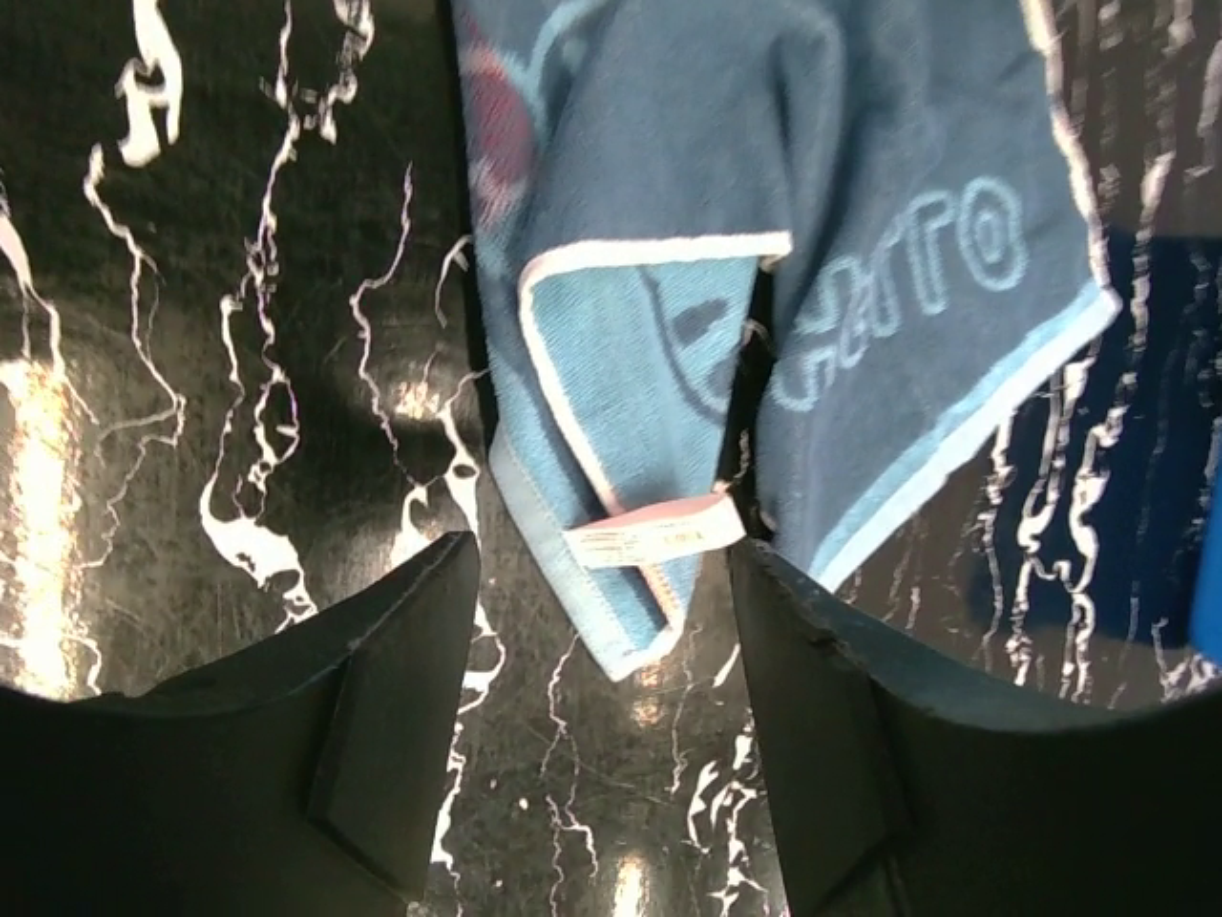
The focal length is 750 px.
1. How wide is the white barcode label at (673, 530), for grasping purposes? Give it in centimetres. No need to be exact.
About 2 centimetres, judging by the image.
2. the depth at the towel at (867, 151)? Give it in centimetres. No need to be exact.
Somewhere near 25 centimetres.
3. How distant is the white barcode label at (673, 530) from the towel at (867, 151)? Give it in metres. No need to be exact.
It comes to 0.14 metres.
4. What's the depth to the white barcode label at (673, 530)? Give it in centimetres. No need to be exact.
That's 23 centimetres.
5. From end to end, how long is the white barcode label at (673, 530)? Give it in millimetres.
close to 55 millimetres
